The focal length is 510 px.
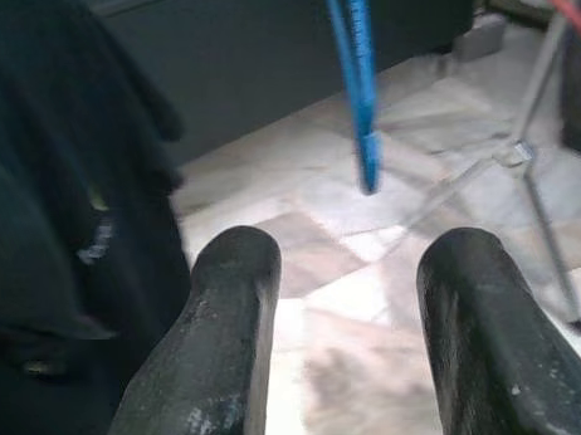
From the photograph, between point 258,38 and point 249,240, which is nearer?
point 249,240

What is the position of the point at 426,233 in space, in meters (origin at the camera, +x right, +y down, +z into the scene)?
(0.293, 0.035, 1.057)

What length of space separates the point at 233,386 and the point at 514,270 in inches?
2.13

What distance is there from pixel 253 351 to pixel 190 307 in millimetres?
12

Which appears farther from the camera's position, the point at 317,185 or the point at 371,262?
the point at 317,185

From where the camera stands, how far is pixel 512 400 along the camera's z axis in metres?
0.059

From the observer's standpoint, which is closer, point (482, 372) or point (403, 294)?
point (482, 372)

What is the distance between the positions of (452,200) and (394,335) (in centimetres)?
38.2

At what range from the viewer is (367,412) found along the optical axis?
79.3cm

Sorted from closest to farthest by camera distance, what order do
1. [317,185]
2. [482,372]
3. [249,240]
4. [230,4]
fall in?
[482,372], [249,240], [230,4], [317,185]

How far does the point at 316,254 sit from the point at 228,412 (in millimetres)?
984

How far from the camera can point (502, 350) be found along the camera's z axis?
0.207 feet

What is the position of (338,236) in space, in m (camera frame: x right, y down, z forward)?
(0.105, 0.044, 1.067)

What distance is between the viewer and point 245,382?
6.0 centimetres

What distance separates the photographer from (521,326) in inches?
2.60

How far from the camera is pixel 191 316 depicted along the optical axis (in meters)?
0.068

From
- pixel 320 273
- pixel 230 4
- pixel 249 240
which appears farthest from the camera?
pixel 320 273

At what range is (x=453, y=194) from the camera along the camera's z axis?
1.083m

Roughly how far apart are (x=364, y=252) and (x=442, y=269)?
37.61 inches

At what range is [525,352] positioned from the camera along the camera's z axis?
0.062 m

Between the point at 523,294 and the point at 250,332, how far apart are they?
0.042 m

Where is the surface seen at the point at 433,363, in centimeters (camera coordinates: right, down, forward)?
(2.6, 2.7, 9.0)

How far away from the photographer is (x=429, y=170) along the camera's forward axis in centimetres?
120.6
